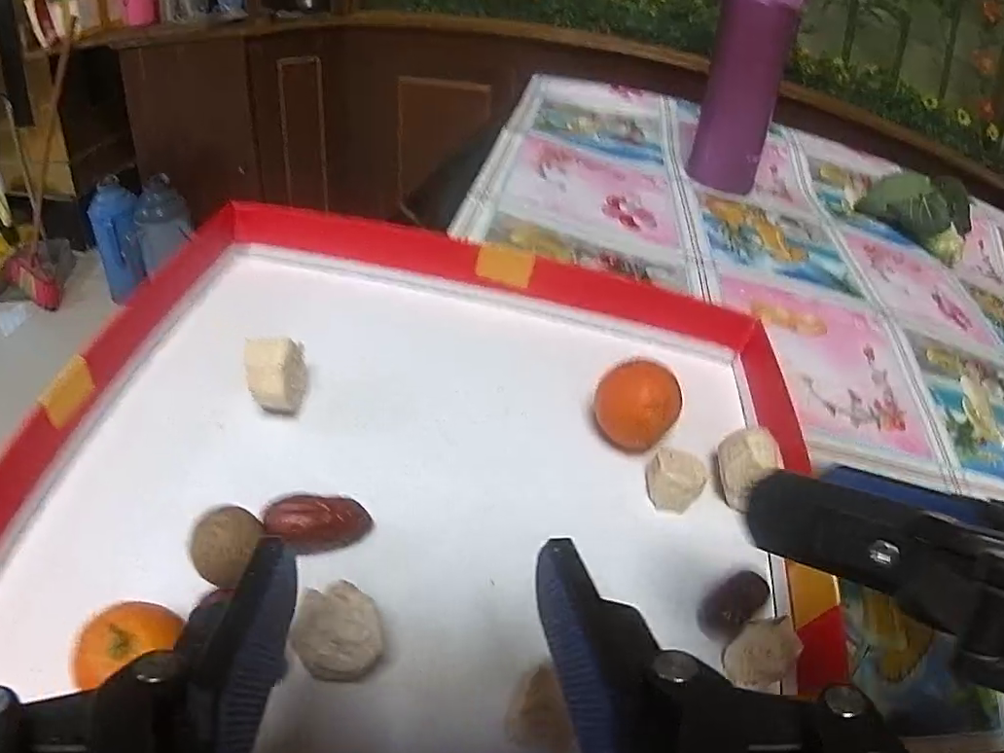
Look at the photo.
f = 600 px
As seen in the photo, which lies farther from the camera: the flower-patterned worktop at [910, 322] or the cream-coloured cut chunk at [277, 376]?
the flower-patterned worktop

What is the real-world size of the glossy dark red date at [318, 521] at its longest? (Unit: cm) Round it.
3 centimetres

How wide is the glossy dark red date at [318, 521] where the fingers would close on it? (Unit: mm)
18 millimetres

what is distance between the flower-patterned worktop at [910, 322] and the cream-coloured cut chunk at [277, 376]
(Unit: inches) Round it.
16 inches

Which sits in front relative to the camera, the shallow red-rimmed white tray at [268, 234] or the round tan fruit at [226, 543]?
the round tan fruit

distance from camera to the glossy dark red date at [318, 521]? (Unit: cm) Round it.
17 centimetres

